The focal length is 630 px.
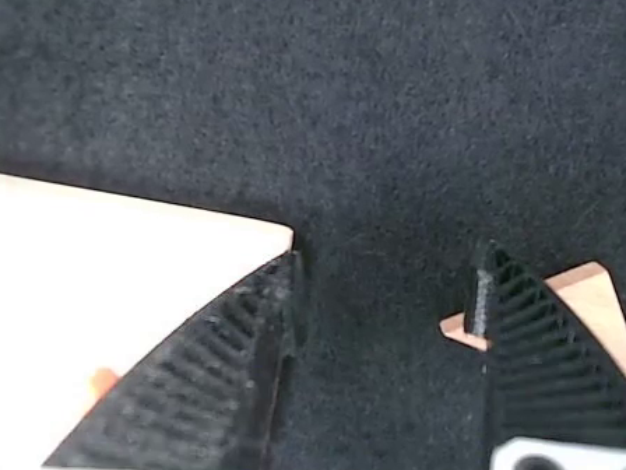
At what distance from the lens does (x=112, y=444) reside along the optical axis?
88 millimetres

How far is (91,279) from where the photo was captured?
13.3 cm

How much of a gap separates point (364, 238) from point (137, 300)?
48mm

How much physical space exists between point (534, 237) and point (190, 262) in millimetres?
72

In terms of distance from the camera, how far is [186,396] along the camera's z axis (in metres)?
0.095

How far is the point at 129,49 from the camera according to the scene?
0.422 ft

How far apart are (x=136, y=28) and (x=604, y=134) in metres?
0.098

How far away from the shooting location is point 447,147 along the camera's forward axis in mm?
129

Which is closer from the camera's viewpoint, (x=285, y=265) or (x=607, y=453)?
(x=607, y=453)

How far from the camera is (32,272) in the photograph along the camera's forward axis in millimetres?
134

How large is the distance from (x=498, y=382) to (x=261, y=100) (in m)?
0.071

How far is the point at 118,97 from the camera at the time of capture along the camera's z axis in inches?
5.14

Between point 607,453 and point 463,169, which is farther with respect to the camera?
point 463,169

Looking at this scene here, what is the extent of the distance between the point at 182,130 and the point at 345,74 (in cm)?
3.5

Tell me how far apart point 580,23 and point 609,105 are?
1.8 cm

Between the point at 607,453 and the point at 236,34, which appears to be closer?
the point at 607,453

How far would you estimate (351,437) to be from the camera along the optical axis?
14.2 centimetres

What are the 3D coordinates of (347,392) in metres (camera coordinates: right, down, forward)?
(0.008, 0.034, 0.140)

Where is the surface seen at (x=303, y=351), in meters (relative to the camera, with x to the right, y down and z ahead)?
(-0.002, 0.025, 0.139)

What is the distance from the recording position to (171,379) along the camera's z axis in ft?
0.323

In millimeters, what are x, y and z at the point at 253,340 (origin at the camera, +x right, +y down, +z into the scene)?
(-9, 17, 105)
